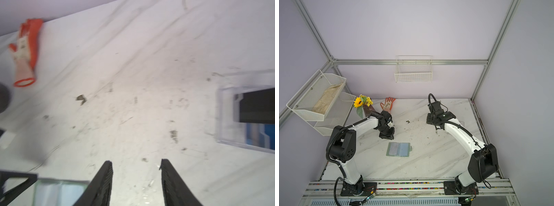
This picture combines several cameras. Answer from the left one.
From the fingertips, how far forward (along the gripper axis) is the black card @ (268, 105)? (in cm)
10.3 cm
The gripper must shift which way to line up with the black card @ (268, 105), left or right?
right
